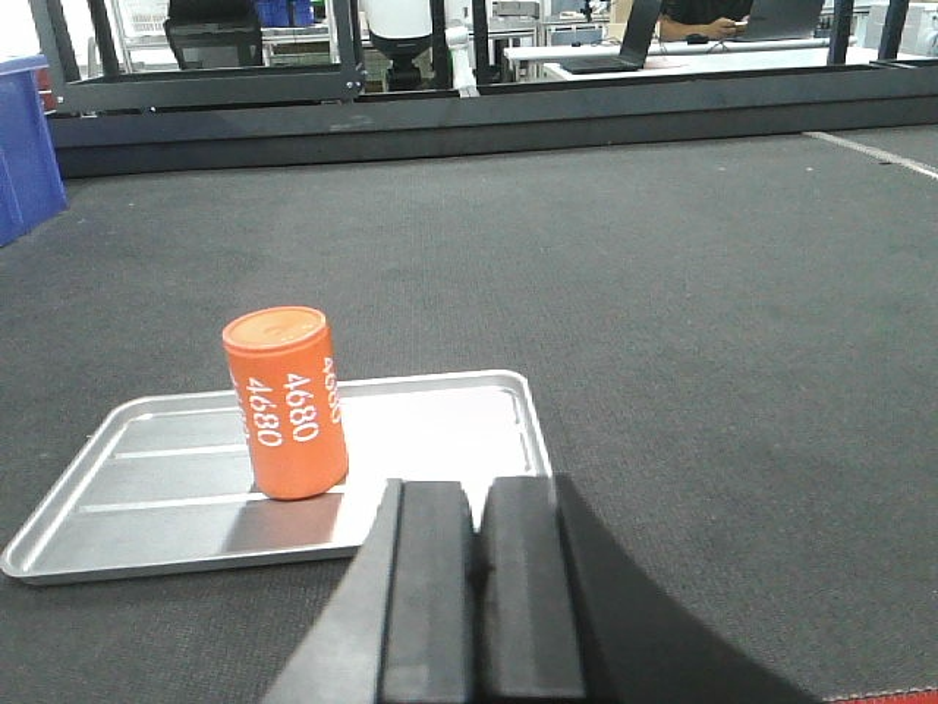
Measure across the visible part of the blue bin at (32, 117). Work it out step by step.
Real span ≈ 18.2 cm
Opposite edges: (32, 57), (32, 226)
Span in pixels = 226 - 57 = 169 px
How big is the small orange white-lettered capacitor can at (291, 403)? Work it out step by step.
Real span ≈ 8.9 cm
Opposite edges: (270, 309), (313, 495)
Span in pixels = √((313 - 270)² + (495 - 309)²) = 191 px
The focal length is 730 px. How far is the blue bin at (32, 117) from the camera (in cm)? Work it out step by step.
Distance from the camera = focal length · real span / span in pixels = 730 · 18.2 / 169 = 78.6 cm
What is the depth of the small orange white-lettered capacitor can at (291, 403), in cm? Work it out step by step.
Distance from the camera = focal length · real span / span in pixels = 730 · 8.9 / 191 = 34.0 cm
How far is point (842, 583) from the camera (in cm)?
28.0
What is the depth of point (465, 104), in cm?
98.5
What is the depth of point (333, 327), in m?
0.520
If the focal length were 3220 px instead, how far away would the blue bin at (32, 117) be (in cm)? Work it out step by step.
Distance from the camera = focal length · real span / span in pixels = 3220 · 18.2 / 169 = 346.8 cm
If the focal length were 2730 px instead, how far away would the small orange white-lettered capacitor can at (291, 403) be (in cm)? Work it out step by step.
Distance from the camera = focal length · real span / span in pixels = 2730 · 8.9 / 191 = 127.2 cm
